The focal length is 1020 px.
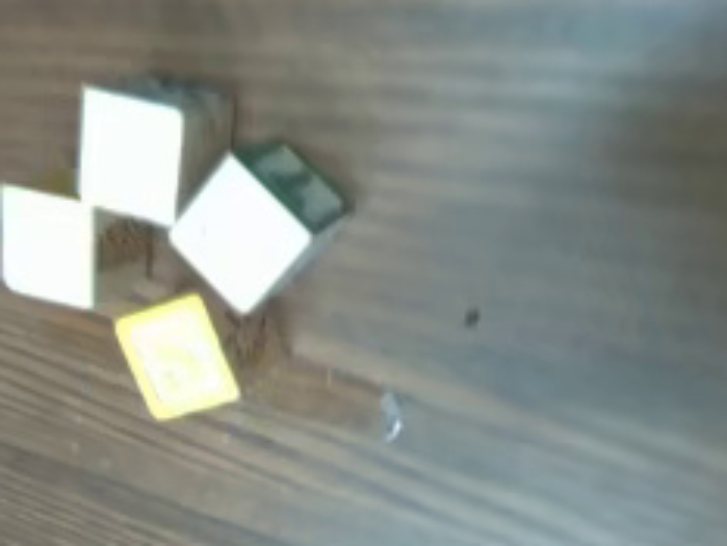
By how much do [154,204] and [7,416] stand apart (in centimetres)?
12.4

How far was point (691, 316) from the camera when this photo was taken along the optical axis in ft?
0.82

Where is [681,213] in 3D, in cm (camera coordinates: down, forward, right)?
(-1.4, 24.5, 7.7)

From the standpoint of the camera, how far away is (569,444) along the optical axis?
271 mm

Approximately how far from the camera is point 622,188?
0.25m

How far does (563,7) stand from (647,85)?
2.7cm

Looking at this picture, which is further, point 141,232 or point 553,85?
point 141,232

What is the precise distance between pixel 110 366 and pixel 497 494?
0.13 meters

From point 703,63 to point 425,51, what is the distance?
6.7 centimetres

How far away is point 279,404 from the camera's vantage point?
0.990ft

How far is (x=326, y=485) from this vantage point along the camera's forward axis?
0.30 meters

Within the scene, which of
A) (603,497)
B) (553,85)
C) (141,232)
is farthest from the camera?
(141,232)

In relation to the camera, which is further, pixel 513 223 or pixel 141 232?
pixel 141 232

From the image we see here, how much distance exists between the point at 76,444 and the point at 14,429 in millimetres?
25

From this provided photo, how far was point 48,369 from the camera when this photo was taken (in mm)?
331

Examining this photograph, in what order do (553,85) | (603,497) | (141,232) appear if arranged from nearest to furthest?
(553,85), (603,497), (141,232)

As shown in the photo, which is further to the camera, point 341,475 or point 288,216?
point 341,475

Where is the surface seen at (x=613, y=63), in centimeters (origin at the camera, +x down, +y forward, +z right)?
(-5.0, 24.2, 5.9)

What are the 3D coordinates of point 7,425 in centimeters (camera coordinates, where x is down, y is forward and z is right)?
(5.2, 34.4, -12.1)

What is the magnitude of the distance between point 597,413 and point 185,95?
137 millimetres

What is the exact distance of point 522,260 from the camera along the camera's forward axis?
0.861 feet

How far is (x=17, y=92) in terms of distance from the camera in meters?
0.31

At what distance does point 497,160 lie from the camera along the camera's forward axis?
0.26 m
